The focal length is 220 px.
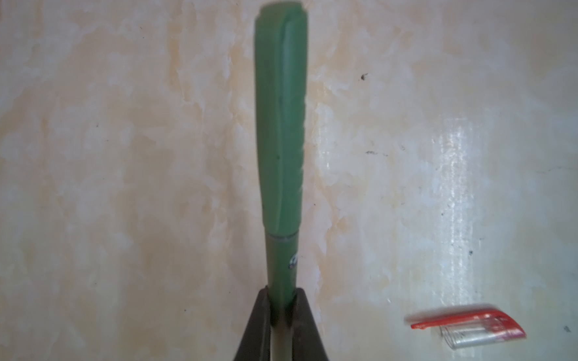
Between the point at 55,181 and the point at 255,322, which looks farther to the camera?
the point at 55,181

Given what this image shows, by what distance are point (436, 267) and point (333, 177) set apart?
7.6 cm

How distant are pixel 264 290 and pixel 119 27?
220 millimetres

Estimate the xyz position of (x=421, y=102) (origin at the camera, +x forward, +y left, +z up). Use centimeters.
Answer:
(13.6, -8.0, 4.4)

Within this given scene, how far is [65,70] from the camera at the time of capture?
17.8cm

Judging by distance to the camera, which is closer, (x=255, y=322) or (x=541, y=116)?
(x=255, y=322)

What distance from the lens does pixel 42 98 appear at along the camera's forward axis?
0.181 meters

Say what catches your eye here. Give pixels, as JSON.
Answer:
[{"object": "dark green pen", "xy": [281, 260]}, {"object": "dark green cap", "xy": [281, 116]}]

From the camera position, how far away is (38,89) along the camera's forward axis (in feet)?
0.598

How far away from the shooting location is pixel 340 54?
143 millimetres

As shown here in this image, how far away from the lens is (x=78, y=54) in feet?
0.579

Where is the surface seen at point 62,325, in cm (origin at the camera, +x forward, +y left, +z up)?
(17.2, 18.1, -10.9)

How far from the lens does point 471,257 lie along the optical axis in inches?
5.12

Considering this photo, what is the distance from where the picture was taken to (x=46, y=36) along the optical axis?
182 mm

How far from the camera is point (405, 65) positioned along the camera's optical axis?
5.41 inches

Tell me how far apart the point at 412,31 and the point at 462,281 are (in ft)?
0.465

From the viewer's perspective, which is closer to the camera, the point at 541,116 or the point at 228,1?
the point at 541,116

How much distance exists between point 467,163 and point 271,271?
0.421ft
